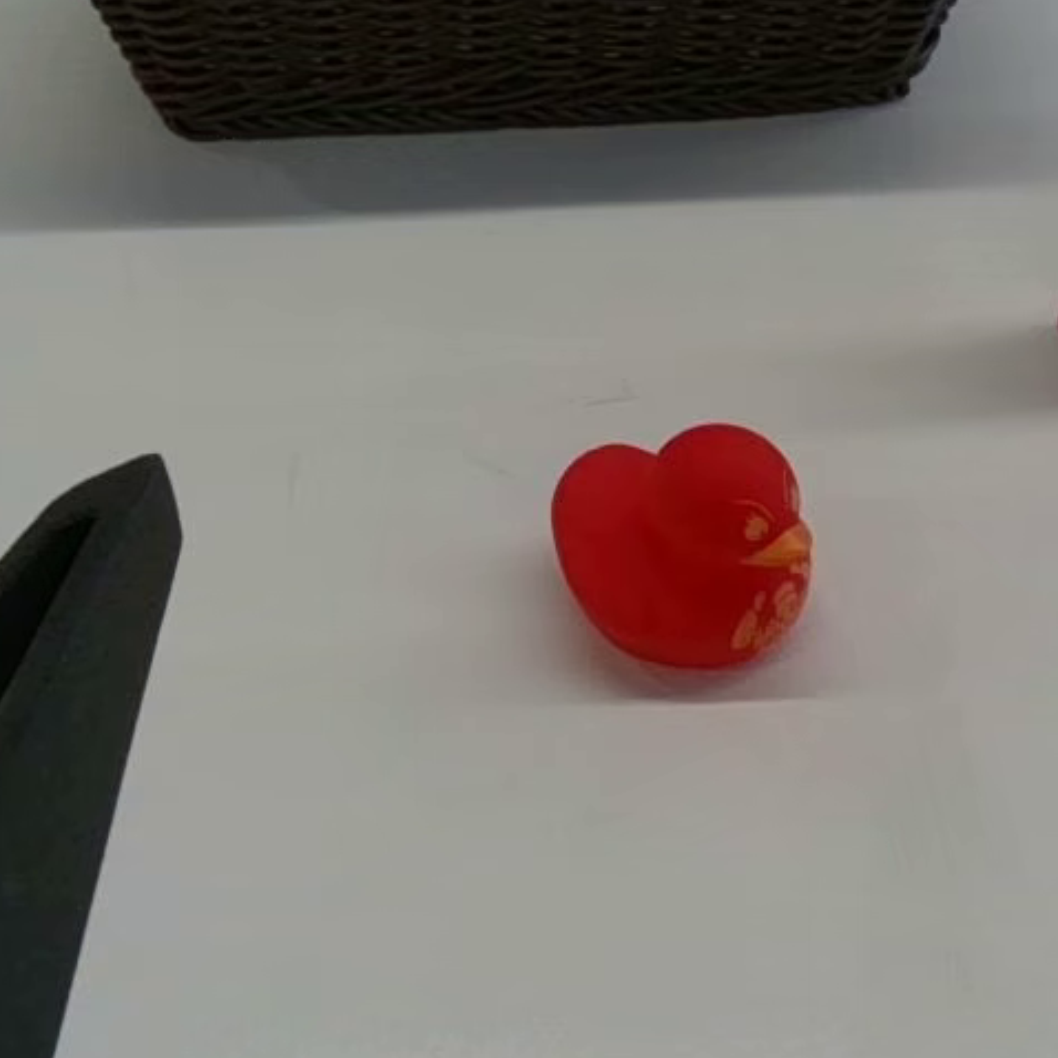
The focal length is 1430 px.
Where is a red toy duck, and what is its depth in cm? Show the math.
Location: (678, 523)
Opposite edges: (564, 577), (807, 527)
Size in the image = √((807 − 564)² + (577 − 527)²) = 248 px
Real size ≈ 4.4 cm
Distance from the camera = focal length × real size ÷ size in the image = 1430 × 4.4 ÷ 248 = 25.4 cm
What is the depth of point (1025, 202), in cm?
39.2
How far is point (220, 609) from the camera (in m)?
0.275
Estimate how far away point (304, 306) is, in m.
0.358
